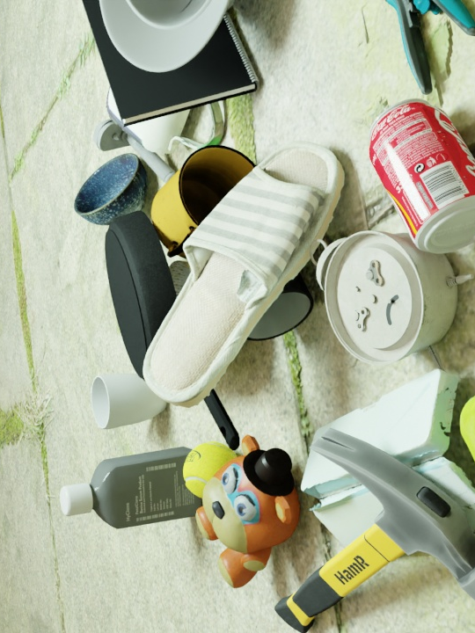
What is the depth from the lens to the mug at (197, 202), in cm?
85.7
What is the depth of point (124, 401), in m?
1.08
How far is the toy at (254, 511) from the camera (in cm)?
83.4
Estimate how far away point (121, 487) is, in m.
0.98
